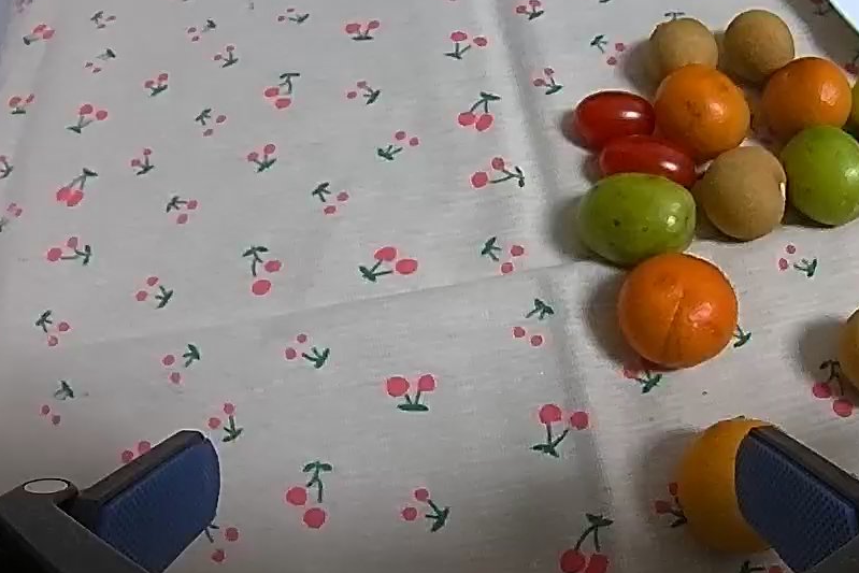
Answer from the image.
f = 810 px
**Planning a pinch grasp: is the brown fruit at [743, 187] narrower than the 0.5 in finger gap? (Y/N)**
N

**Does a 0.7 in opening suffice to grasp the orange at [677, 309] across its width? (Y/N)**
N

**how far away is the brown fruit at [743, 187] from the orange at [677, 309]
Use inches. Round it.**
2 in

